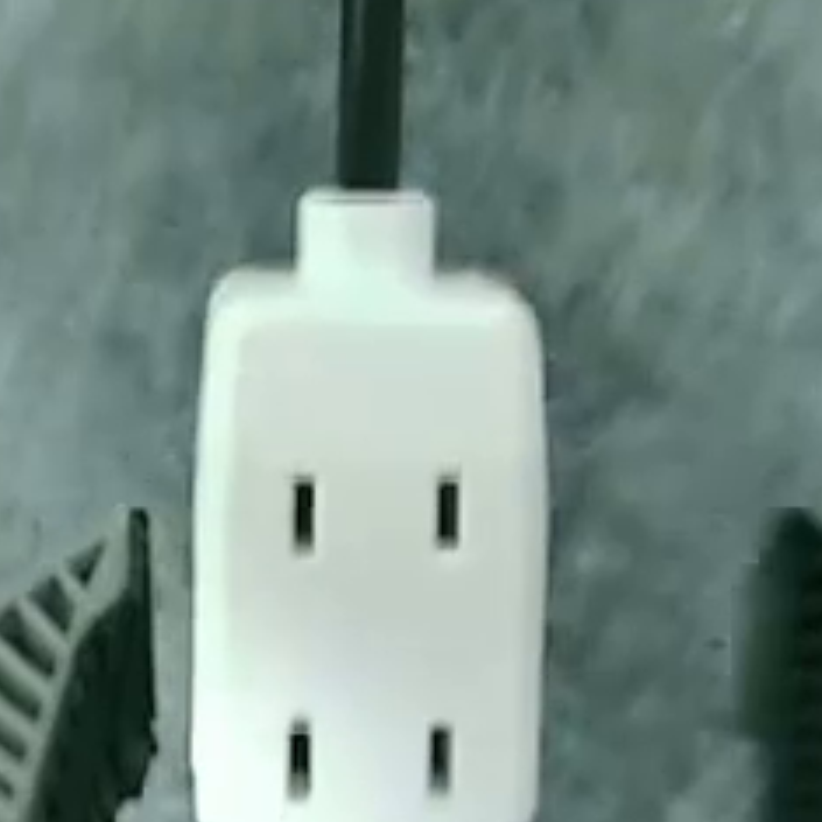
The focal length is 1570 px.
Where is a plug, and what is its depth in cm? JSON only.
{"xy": [369, 431], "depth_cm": 12.7}
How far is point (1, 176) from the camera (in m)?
0.147
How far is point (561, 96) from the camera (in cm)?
14.8
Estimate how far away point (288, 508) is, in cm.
12.7
